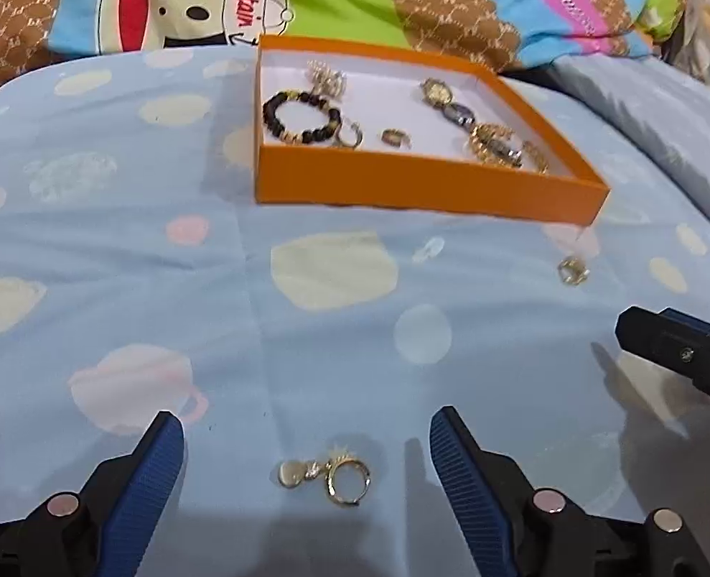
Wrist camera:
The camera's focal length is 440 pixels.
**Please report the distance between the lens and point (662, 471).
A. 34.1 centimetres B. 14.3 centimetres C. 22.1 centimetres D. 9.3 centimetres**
B

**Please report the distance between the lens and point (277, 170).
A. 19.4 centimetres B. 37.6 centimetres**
A

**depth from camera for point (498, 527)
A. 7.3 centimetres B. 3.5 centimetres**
A

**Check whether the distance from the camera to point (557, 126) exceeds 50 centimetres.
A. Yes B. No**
B

